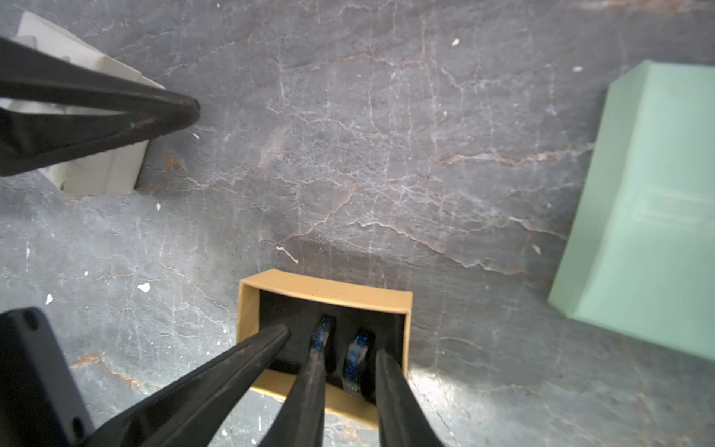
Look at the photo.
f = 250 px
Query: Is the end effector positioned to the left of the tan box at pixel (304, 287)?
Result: no
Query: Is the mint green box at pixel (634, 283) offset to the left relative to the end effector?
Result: no
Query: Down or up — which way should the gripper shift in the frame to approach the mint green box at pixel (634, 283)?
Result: up
